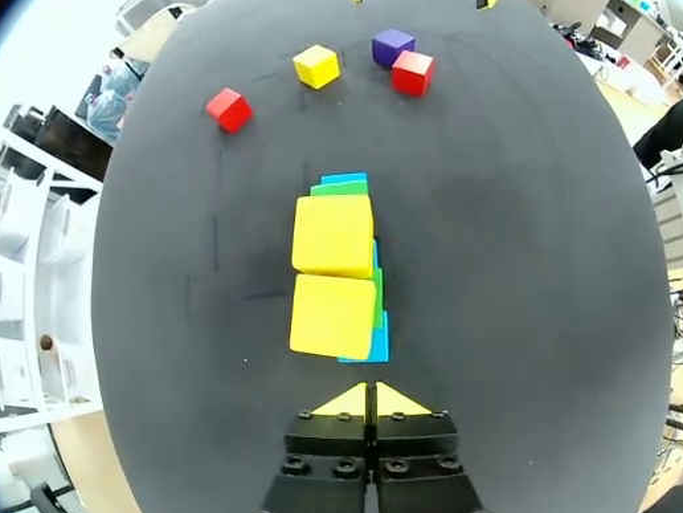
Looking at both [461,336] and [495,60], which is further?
[495,60]

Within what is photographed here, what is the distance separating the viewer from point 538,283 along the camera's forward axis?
0.17m

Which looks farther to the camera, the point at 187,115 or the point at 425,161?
the point at 187,115

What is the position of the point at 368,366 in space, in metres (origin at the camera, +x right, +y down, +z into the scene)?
(0.018, 0.075, 0.181)

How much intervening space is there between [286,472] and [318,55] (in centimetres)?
29.2

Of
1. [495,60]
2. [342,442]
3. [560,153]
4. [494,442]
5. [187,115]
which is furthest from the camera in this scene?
[187,115]

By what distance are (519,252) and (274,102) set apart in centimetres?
25.9

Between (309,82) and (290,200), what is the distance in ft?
0.42

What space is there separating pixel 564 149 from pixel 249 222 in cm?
29.7

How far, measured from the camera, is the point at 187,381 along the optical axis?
0.20 m

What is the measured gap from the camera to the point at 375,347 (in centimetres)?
15.3

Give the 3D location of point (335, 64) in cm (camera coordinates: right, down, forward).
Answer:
(-1.1, -18.5, 22.3)

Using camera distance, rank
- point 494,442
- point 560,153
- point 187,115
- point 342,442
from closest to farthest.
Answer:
point 342,442 → point 494,442 → point 560,153 → point 187,115

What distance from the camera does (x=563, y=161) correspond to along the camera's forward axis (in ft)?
0.62

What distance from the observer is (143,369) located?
0.685ft

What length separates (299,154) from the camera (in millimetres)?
224

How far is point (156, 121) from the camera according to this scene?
278 millimetres

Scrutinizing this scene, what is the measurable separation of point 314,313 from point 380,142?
0.17 metres

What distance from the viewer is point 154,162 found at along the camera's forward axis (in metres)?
0.26

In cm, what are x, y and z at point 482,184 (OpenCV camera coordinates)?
(10.9, -5.9, 19.5)

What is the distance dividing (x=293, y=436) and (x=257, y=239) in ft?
0.55

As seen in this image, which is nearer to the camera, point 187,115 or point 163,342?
point 163,342

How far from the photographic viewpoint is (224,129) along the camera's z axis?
0.811ft
